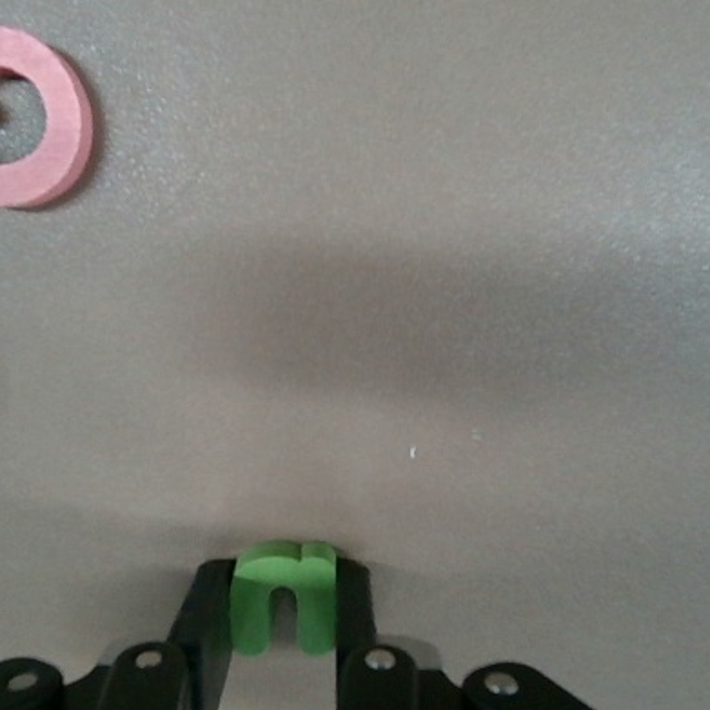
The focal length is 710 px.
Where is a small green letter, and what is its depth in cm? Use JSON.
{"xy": [284, 581], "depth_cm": 14.9}
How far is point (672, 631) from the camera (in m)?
0.16
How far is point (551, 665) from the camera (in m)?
0.16
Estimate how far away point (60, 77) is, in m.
0.13
